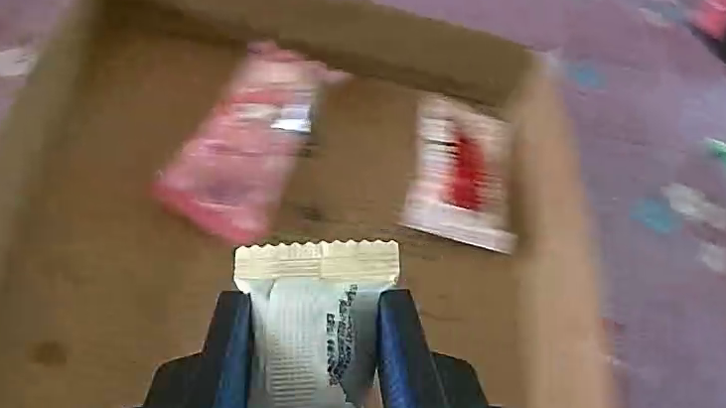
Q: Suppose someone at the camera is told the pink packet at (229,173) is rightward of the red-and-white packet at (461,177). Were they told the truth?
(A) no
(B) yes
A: A
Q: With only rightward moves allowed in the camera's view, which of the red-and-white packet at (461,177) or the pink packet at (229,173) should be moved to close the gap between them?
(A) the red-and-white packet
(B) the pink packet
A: B
